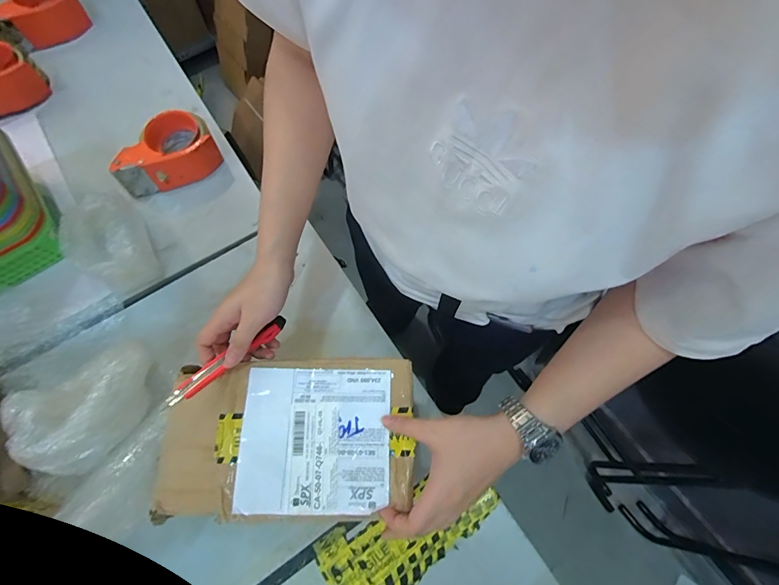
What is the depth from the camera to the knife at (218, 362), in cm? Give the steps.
Opposite edges: (165, 404), (285, 319)
Real size parallel to the image plane ~ 15.5 cm
Apparent size = sqrt((285 - 165)**2 + (404 - 319)**2) = 147 px
Focal length ~ 390 px
Distance = focal length * real size / apparent size = 390 * 15.5 / 147 = 41.1 cm
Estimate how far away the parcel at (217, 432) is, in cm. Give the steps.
Opposite edges: (159, 454), (415, 444)
Real size parallel to the image plane ~ 26.3 cm
Apparent size = sqrt((415 - 159)**2 + (454 - 444)**2) = 256 px
Distance = focal length * real size / apparent size = 390 * 26.3 / 256 = 40.1 cm
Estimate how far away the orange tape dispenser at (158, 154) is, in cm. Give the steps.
Opposite edges: (113, 176), (208, 129)
Real size parallel to the image plane ~ 16.0 cm
Apparent size = sqrt((208 - 113)**2 + (176 - 129)**2) = 106 px
Distance = focal length * real size / apparent size = 390 * 16.0 / 106 = 58.9 cm
